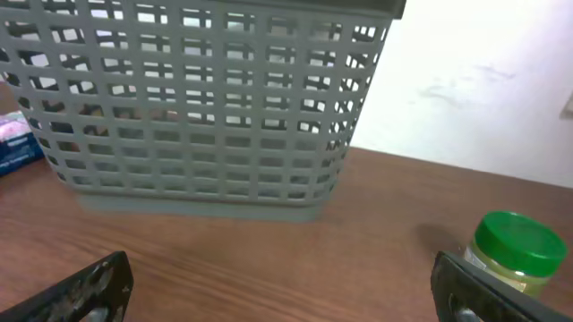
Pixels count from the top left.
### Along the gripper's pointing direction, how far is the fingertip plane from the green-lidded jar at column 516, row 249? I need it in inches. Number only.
5.2

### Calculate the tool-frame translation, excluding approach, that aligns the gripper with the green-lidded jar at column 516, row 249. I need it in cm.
right 20.9, then down 11.0

